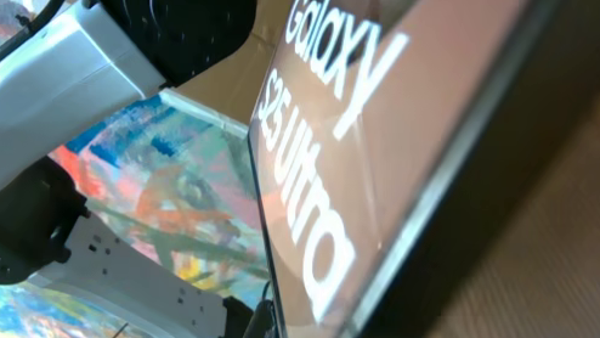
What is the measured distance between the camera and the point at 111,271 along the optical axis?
1.067 ft

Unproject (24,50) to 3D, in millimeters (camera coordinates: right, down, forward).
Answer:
(-134, -58, 186)

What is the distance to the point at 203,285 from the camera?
4.262 ft

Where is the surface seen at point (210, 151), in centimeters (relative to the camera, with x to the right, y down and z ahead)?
(-23.0, -4.5, 100.5)

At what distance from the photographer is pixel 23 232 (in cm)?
26.7

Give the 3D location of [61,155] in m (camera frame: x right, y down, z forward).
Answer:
(-0.624, -0.037, 0.999)

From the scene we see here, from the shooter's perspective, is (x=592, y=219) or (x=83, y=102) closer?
(x=83, y=102)

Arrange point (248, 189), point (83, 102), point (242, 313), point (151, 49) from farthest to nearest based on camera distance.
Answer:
point (248, 189)
point (242, 313)
point (83, 102)
point (151, 49)

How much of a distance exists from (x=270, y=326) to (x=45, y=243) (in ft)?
0.909

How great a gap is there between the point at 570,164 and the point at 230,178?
0.833m

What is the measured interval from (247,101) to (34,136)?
2.373 feet

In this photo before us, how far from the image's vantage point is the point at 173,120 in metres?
0.953

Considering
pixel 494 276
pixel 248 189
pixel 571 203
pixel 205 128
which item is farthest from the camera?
pixel 248 189

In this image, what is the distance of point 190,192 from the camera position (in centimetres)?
107.8

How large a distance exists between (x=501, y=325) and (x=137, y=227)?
104.9cm

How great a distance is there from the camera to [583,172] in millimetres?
317

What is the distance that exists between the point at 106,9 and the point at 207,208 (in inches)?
38.83

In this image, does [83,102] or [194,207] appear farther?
[194,207]

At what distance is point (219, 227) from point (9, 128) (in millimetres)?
976

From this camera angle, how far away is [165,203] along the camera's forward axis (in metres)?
1.098

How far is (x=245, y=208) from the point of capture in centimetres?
111.6

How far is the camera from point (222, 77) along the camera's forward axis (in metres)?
0.883
